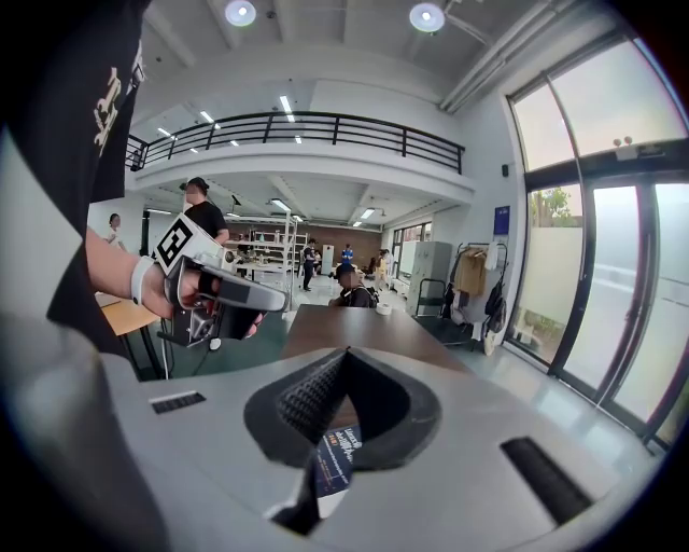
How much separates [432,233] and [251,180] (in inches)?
193.95

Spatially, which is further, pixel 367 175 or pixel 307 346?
pixel 367 175

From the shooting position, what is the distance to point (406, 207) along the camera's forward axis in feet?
14.95

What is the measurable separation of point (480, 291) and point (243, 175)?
466.7cm

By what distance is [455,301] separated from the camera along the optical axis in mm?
2478

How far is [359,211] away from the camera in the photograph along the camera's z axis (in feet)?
16.01

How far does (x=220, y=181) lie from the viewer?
335.0 cm

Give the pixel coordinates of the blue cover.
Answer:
(336,460)

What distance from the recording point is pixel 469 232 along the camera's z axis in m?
2.67

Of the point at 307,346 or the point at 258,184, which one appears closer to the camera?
the point at 307,346

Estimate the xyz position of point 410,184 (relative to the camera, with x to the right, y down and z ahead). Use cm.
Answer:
(111.9, -144.6, 252.0)

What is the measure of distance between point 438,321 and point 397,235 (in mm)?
3485

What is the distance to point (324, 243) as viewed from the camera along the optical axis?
5627 millimetres

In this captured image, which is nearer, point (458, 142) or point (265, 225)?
point (458, 142)

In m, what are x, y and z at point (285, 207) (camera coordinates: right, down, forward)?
(-1.813, -1.843, 4.573)

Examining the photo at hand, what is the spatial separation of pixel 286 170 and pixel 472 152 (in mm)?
3662

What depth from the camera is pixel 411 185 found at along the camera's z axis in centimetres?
252.2

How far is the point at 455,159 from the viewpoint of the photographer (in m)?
2.70
